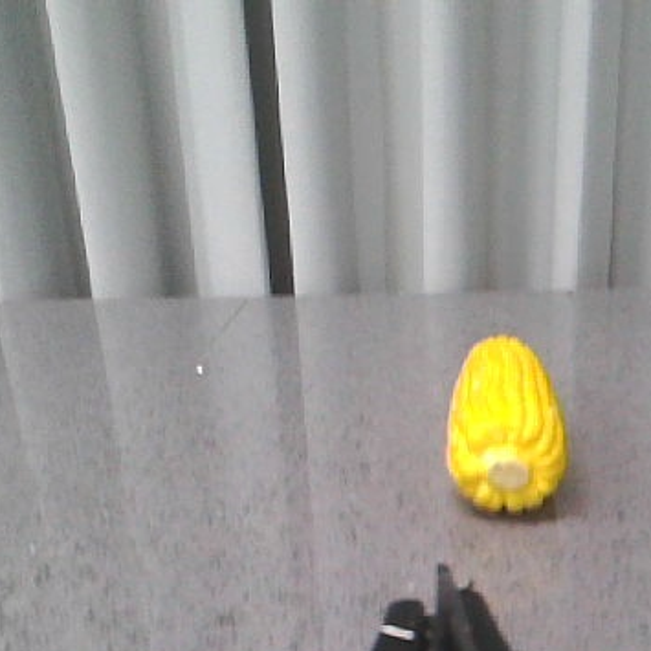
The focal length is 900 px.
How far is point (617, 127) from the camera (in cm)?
73.2
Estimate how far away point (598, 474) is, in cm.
42.1
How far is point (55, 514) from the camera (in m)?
0.395
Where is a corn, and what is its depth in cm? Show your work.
Position in the image: (508, 444)
Opposite edges: (448, 424), (563, 424)
Size in pixels = 563 − 448 = 115 px
True size ≈ 4.9 cm
Distance = focal length × true size / size in pixels = 900 × 4.9 / 115 = 38.3 cm
